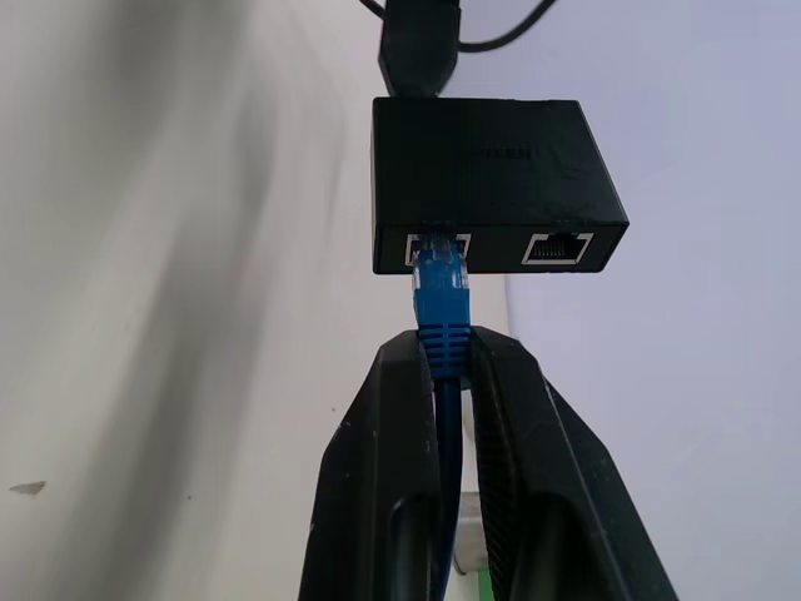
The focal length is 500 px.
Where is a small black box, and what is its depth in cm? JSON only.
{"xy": [507, 175], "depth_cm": 11.4}
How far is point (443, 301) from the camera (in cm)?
9.7
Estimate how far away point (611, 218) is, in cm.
10.7
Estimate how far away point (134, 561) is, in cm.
13.4
